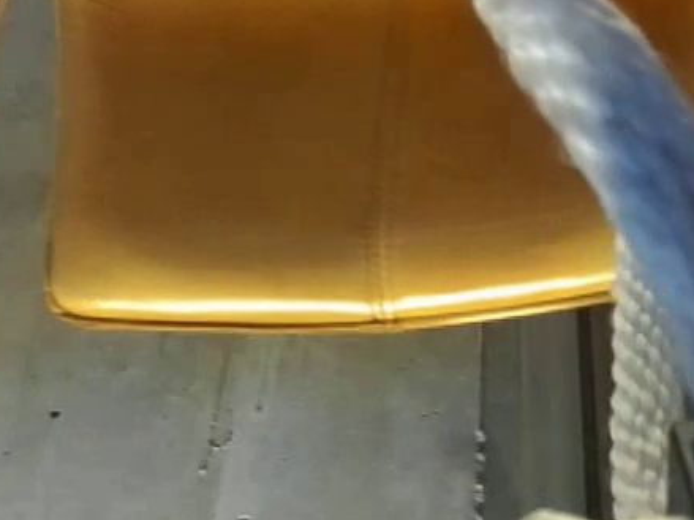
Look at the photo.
Q: How far would I have to move to get from point column 571, row 206 to point column 120, row 160 in a straight line?
[A] 0.498 metres [B] 0.243 metres
A: B
Q: the depth at point column 250, row 62?
[A] 0.353 metres [B] 0.680 metres [C] 1.306 metres [D] 0.184 metres
A: B
Q: Straight-line distance, point column 250, row 62 to point column 345, row 350?
[A] 0.476 metres [B] 0.173 metres [C] 0.789 metres [D] 0.287 metres
A: B
Q: Where along the depth axis is point column 547, row 139, counting from the camera?
[A] 0.605 metres [B] 1.086 metres
A: A
